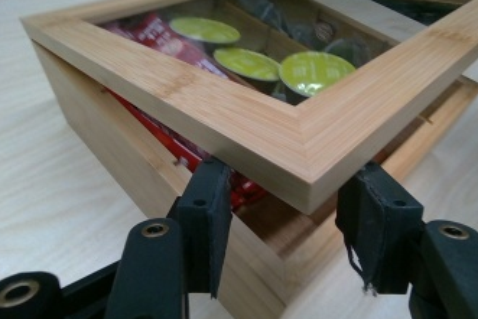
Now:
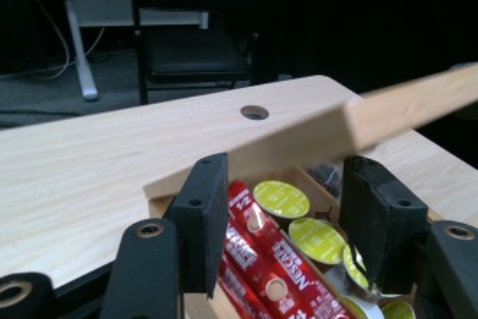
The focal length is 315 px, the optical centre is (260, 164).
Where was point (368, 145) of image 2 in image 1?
moved
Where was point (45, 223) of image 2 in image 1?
out of view
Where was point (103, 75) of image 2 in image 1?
hidden
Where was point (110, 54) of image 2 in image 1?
out of view
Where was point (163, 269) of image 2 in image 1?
on the gripper
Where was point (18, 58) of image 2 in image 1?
out of view
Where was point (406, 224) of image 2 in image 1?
on the gripper
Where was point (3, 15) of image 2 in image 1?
out of view
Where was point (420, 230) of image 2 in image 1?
on the gripper
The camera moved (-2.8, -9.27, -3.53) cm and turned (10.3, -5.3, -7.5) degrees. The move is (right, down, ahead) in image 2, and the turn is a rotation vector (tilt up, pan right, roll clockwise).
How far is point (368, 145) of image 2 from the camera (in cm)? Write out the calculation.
Same point in image 1: it moved, so can't triangulate
Depth by eye ≈ 9.0 cm
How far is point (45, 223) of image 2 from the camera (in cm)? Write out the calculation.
Same point in image 1: out of view, so can't triangulate
Depth by eye ≈ 31.8 cm
